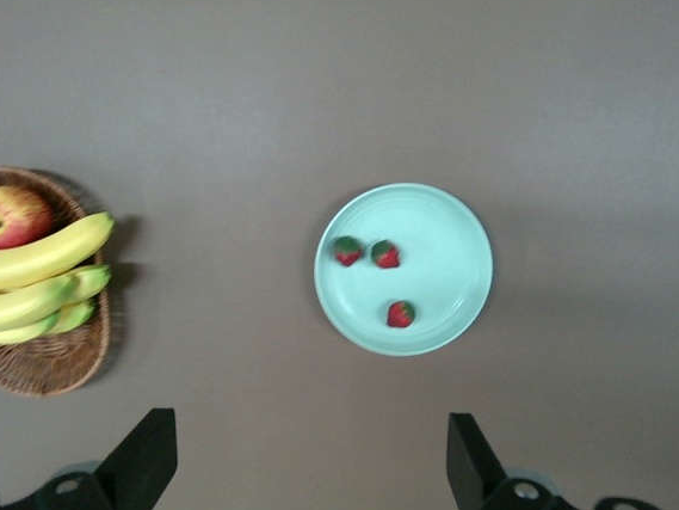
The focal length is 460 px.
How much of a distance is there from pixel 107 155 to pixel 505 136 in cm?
45.7

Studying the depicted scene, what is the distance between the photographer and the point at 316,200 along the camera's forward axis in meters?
0.539

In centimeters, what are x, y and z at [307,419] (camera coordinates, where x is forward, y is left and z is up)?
(58.9, 4.1, -21.2)

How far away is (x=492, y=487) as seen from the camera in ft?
0.364

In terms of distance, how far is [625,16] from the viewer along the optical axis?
490 mm

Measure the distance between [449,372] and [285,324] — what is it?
0.211 meters

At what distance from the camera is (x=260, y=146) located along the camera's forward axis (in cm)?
53.1

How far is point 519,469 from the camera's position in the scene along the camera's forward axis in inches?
23.11

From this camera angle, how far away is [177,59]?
51.8 centimetres

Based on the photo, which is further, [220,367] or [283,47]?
[220,367]

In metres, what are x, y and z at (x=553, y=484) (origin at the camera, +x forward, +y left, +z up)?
(0.588, -0.277, -0.297)

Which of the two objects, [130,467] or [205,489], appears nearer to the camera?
[130,467]

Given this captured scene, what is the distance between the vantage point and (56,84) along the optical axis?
52.9 centimetres

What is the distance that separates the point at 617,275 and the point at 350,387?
0.347 meters

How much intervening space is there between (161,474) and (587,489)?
2.073 ft

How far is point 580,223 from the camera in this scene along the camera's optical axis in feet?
1.741

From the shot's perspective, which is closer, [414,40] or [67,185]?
[414,40]

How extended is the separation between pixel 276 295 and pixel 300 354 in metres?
0.080

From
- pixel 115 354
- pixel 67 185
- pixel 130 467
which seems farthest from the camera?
pixel 115 354

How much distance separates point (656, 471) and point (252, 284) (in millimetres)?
565

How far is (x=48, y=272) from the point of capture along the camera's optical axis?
0.489m

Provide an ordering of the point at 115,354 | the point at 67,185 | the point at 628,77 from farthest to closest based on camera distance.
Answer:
the point at 115,354
the point at 67,185
the point at 628,77

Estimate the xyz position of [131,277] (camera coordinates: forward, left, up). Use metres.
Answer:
(0.566, 0.255, -0.028)
